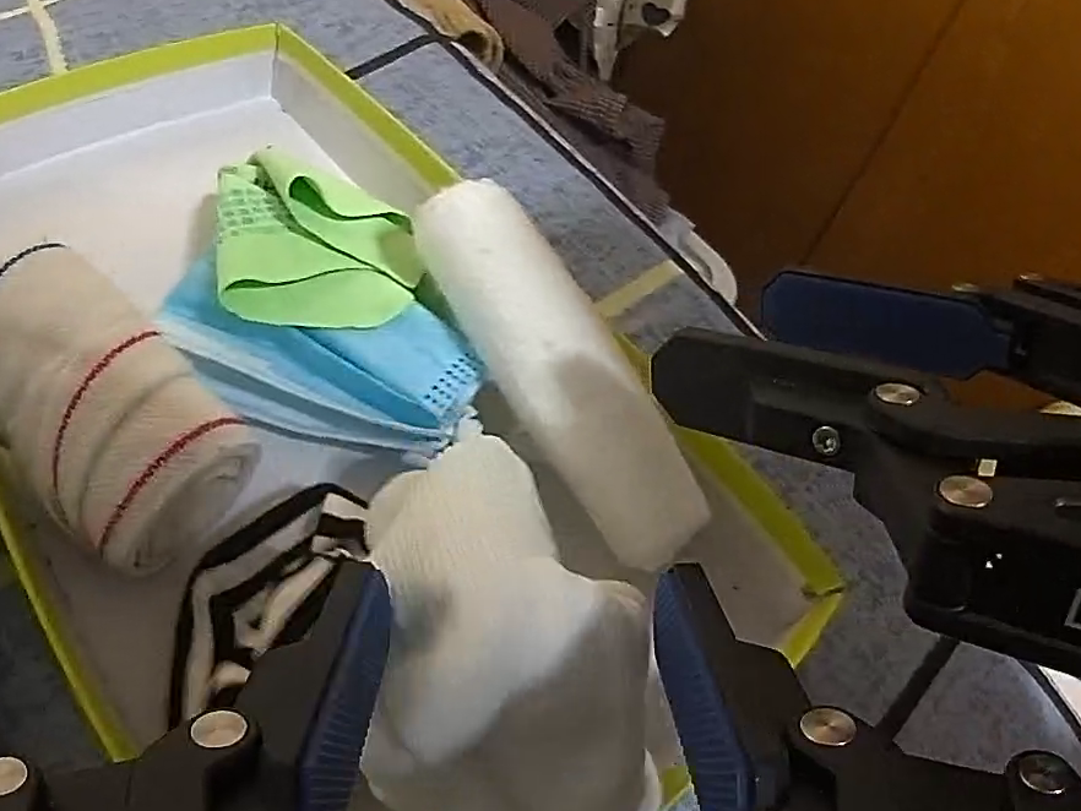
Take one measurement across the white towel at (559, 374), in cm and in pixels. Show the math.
Real span ≈ 2.9 cm
Opposite edges: (511, 406), (613, 340)
Apparent span = √((613 - 511)² + (406 - 340)²) = 121 px
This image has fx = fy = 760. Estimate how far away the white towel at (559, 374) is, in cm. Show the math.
Distance from the camera = focal length · real span / apparent span = 760 · 2.9 / 121 = 18.2 cm
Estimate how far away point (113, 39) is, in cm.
28.8
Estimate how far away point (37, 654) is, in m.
0.140
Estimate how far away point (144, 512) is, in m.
0.131
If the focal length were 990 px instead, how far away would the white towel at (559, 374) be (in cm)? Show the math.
Distance from the camera = focal length · real span / apparent span = 990 · 2.9 / 121 = 23.7 cm
